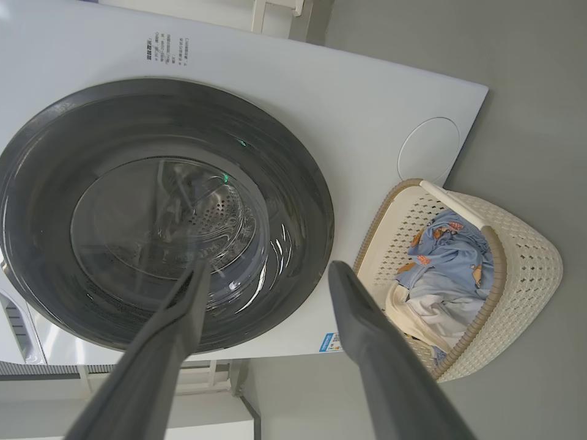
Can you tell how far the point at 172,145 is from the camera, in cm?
About 36.5 centimeters.
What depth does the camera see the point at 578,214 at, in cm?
Approximately 37.4 centimeters.
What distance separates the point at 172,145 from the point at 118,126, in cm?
They're about 6.4 centimeters apart.
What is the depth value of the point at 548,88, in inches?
Around 16.2 inches.
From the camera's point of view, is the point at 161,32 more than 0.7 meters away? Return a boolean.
False
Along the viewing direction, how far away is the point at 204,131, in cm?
The depth is 35.2 centimeters.
